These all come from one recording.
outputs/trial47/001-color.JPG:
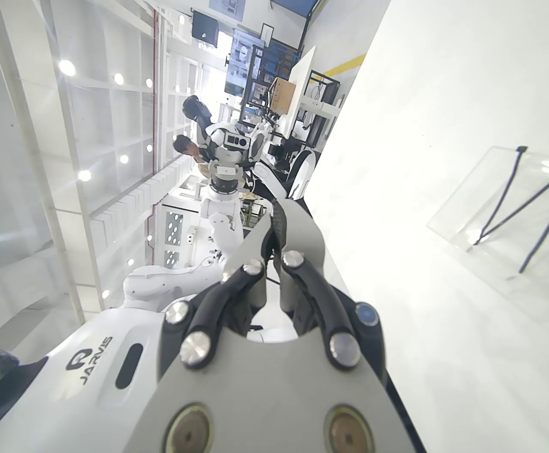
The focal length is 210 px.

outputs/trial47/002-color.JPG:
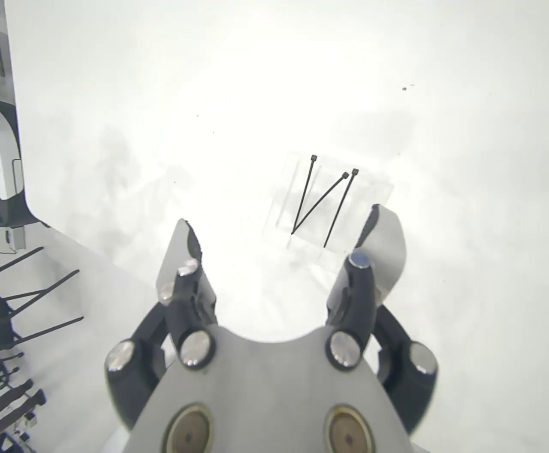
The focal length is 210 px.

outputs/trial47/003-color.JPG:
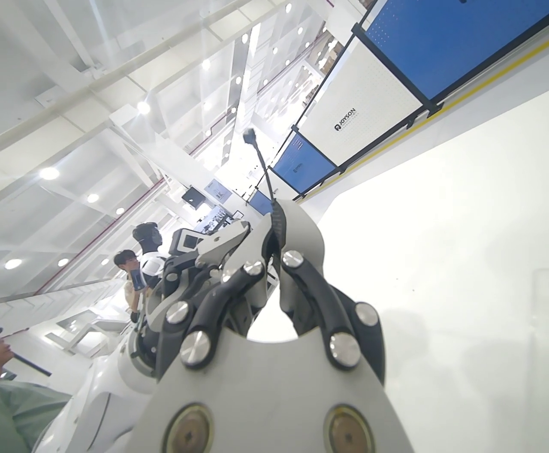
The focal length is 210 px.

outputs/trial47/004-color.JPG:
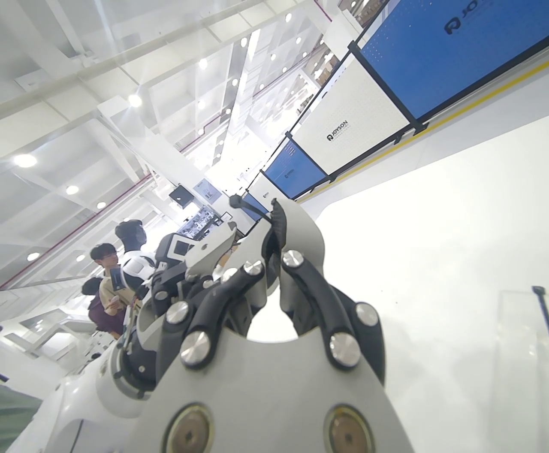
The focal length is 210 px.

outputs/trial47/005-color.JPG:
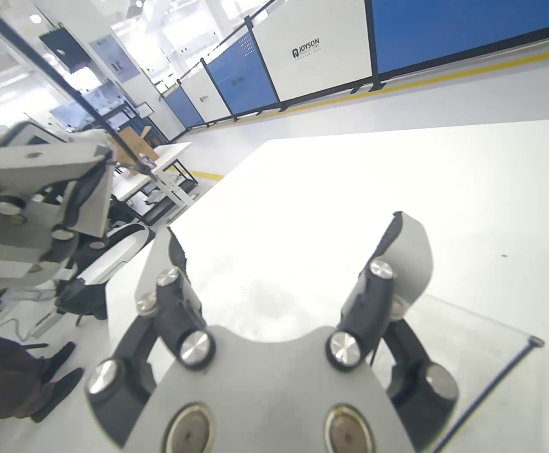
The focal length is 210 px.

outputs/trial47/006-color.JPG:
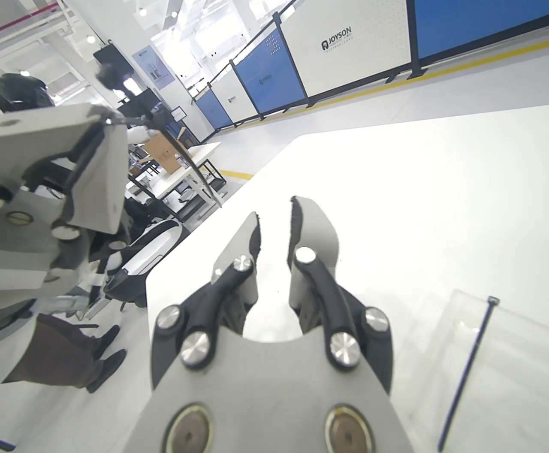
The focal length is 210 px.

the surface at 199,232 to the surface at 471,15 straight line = 240 centimetres.
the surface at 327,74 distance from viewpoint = 235 centimetres.
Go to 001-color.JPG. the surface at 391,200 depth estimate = 33 centimetres.
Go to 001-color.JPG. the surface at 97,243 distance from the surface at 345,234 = 518 centimetres.
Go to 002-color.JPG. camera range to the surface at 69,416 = 271 centimetres.
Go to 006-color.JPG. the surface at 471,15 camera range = 140 centimetres.
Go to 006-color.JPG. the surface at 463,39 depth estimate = 152 centimetres.
